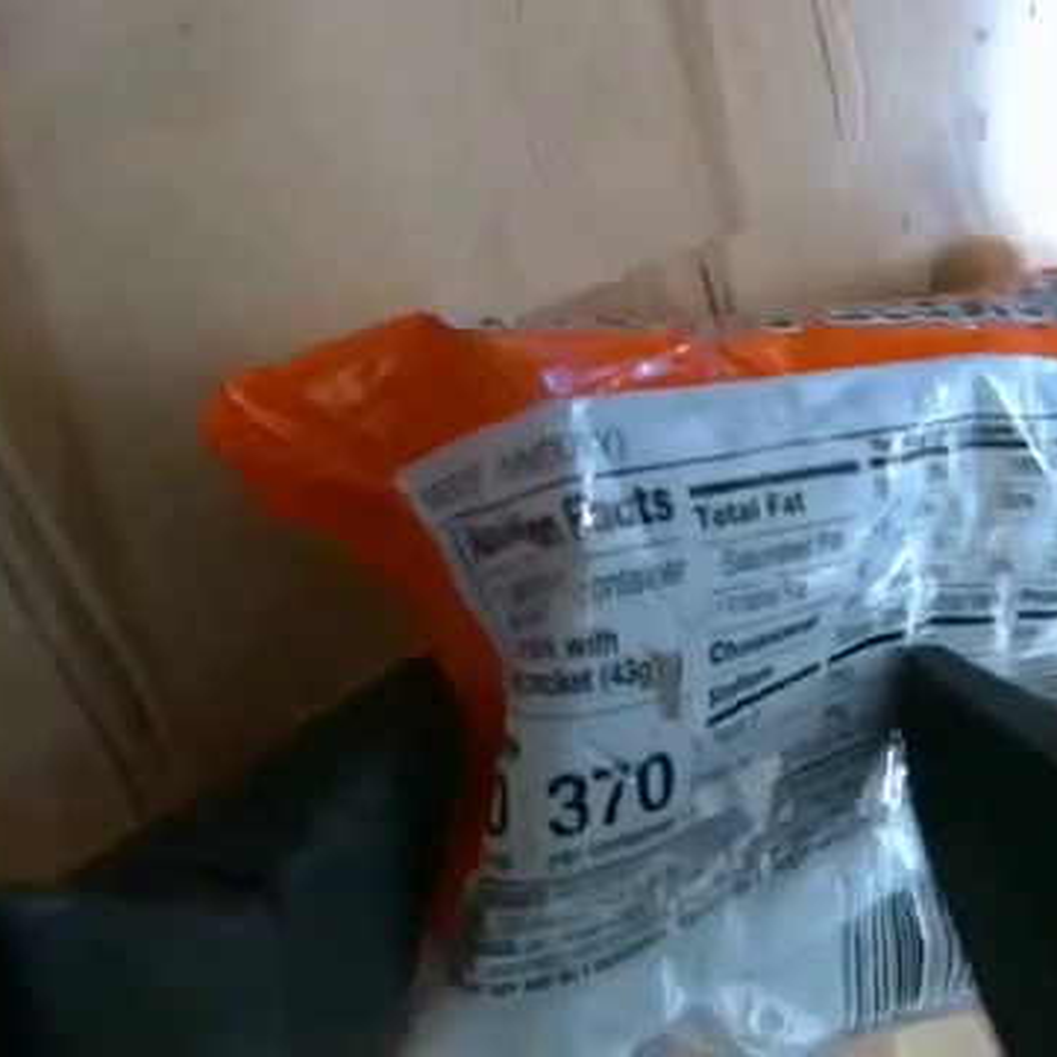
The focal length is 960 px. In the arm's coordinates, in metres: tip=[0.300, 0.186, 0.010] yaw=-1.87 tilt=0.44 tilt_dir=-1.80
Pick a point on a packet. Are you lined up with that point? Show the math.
Packet: pixel (673, 512)
Where the gripper would land: (683, 691)
Error right in the picture ≈ -0.010 m
Error up in the picture ≈ 0.027 m
Picture right, in the arm's axes = (cos(yaw), sin(yaw)) = (cos(-1.87), sin(-1.87)) = (-0.295, -0.956)
Picture up, in the arm's axes = (-sin(yaw), cos(yaw)) = (0.956, -0.295)
Move = error right × picture right + error up × picture up = -0.010 × (-0.295, -0.956) + 0.027 × (0.956, -0.295) = (0.029, 0.002) m
New position = tip + move = (0.300, 0.186) + (0.029, 0.002) = (0.329, 0.188) m
Distance to move = √(0.029² + 0.002²) = 0.029 m
Lined up (within 0.02 m)? 0.029 ≥ 0.02, so no
